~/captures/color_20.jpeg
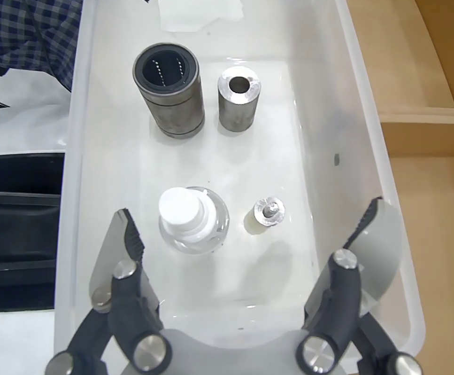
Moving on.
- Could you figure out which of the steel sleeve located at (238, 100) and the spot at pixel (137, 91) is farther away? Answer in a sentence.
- The spot at pixel (137, 91) is more distant.
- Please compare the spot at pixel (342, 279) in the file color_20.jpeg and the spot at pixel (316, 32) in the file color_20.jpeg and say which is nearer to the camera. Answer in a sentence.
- That's the spot at pixel (342, 279) in the file color_20.jpeg.
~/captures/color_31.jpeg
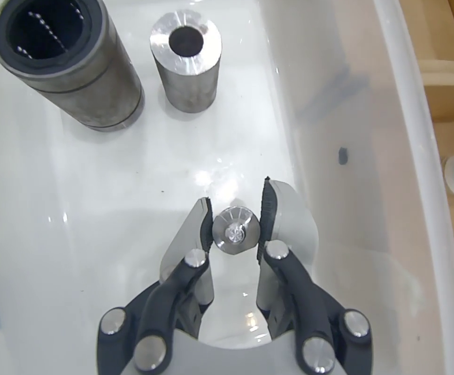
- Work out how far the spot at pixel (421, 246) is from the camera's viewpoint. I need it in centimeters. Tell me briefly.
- About 8.2 cm.
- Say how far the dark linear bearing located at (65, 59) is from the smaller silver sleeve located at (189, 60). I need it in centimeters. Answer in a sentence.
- It comes to 5.5 cm.
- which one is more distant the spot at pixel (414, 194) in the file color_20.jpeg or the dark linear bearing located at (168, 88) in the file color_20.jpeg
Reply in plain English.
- The spot at pixel (414, 194) in the file color_20.jpeg, by depth.
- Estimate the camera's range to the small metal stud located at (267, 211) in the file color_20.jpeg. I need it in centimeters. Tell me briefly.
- Looks like 17.8 cm.
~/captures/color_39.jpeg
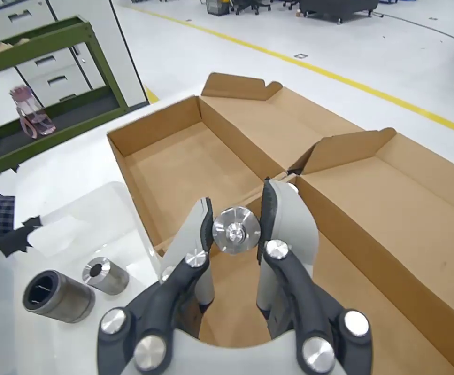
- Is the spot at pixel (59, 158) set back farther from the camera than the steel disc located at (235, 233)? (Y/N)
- Y
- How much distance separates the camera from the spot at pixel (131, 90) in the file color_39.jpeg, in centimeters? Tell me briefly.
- Around 199.5 cm.
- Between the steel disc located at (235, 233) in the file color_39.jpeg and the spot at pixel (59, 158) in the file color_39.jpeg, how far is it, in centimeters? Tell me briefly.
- Just about 63.6 cm.
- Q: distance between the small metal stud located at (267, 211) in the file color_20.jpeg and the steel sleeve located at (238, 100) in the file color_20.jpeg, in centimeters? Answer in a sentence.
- My estimate is 9.6 cm.
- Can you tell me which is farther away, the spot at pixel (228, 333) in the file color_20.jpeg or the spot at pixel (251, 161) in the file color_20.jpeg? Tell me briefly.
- The spot at pixel (251, 161) in the file color_20.jpeg.
